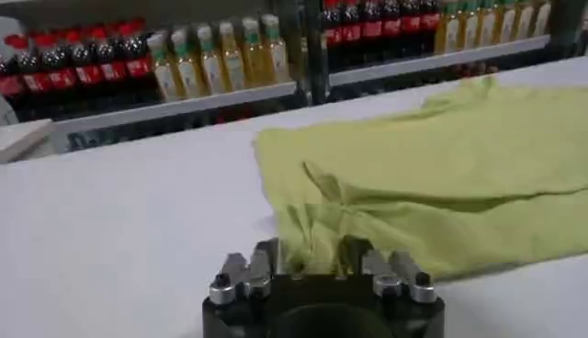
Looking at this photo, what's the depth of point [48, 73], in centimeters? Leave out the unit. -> 86.6
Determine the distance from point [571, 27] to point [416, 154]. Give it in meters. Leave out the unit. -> 1.215
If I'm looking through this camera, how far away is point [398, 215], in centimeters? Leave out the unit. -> 26.0
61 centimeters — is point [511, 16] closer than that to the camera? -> no
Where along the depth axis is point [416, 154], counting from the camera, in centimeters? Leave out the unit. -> 35.0
